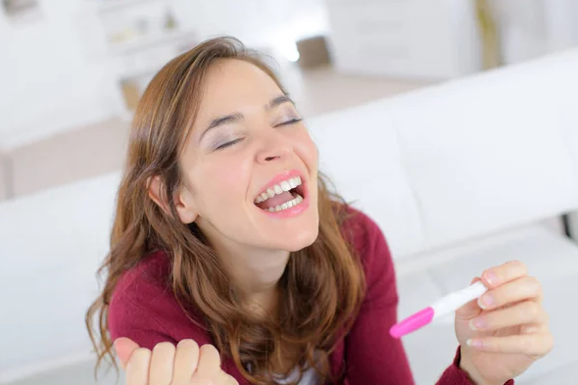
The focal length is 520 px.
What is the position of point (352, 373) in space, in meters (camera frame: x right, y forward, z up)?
(0.13, 1.11, -0.38)

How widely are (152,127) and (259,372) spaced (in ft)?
1.66

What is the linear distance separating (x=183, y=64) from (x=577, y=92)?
1014 mm

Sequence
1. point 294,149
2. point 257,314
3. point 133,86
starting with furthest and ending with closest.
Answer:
point 133,86, point 257,314, point 294,149

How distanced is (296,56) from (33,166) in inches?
110

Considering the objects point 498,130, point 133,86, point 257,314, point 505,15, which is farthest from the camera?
point 133,86

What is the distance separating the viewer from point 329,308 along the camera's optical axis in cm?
104

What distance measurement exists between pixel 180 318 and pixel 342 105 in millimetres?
3245

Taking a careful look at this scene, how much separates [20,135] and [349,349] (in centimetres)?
507

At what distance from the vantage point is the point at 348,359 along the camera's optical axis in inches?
44.4

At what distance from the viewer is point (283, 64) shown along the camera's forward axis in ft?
18.0

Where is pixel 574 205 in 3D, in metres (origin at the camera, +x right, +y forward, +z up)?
(0.76, 1.40, -0.03)

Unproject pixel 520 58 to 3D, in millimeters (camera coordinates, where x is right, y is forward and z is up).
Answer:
(1506, 3407, 873)

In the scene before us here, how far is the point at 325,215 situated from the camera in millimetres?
1058

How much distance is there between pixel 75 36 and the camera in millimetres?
5168

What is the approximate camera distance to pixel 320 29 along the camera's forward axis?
5601 mm

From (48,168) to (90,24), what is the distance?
5.67 ft

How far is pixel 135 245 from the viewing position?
1.02 m

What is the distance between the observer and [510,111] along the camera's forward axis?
1.33 metres

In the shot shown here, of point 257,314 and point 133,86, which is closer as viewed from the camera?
point 257,314

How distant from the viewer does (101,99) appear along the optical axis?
5.42m

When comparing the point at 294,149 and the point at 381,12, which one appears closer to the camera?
the point at 294,149

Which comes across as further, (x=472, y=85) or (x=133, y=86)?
(x=133, y=86)
